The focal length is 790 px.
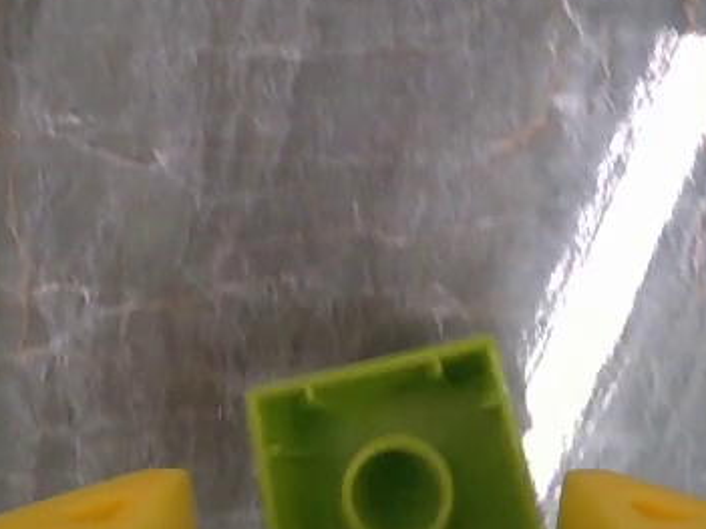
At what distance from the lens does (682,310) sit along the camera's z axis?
4.85 inches

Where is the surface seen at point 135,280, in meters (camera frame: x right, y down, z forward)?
(-0.031, 0.002, 0.115)

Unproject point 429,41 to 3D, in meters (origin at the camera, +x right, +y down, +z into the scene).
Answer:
(0.011, -0.032, 0.113)

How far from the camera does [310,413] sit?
104mm

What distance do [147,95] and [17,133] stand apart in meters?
0.02

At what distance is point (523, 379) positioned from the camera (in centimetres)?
12.3

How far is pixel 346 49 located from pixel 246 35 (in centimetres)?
1.4

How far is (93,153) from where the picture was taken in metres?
0.11

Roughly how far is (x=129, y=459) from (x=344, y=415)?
38 millimetres

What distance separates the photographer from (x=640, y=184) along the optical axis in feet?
0.39

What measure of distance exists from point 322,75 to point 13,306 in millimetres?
56

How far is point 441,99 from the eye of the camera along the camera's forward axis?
11.4cm

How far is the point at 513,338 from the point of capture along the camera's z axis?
12.2 centimetres

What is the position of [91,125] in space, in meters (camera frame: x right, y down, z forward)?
(-0.037, -0.020, 0.111)

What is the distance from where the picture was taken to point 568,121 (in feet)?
0.38

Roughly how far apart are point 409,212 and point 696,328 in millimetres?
50

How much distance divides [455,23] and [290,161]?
0.103 feet

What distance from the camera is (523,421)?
0.12 m
